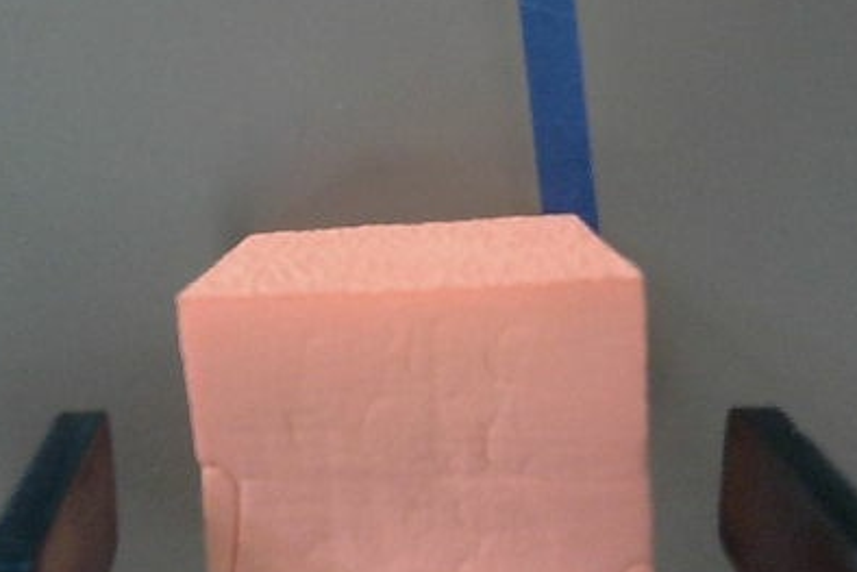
Q: Homework: given the wrist camera view, must the robot's hand move up or down to point directly at the block at <418, 396>? Answer in a sentence.
A: As shown by the wrist cam, the gripper reaches the block at <418, 396> in aim by moving up.
